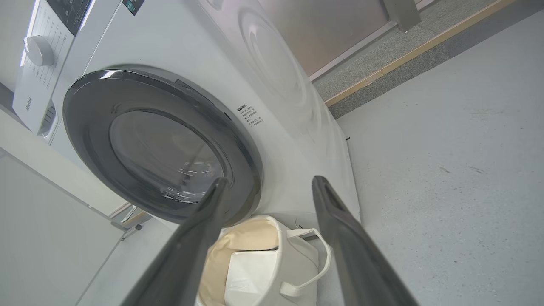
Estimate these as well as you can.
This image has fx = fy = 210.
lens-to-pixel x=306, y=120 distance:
553 mm.
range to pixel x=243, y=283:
610 mm.
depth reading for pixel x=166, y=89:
366 mm.
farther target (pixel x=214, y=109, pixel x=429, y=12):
Pixel x=429, y=12.
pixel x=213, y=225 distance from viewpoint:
85 mm.
